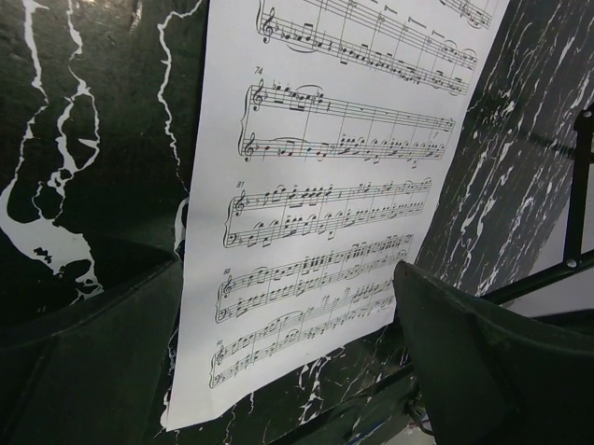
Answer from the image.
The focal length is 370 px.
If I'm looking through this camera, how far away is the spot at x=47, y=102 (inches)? ~3.9 in.
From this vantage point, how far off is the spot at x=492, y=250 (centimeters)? ~46.2 cm.
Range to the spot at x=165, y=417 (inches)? ~7.2 in.
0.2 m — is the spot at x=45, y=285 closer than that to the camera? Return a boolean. True
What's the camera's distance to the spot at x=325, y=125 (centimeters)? ~17.4 cm.
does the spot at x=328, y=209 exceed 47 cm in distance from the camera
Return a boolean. False
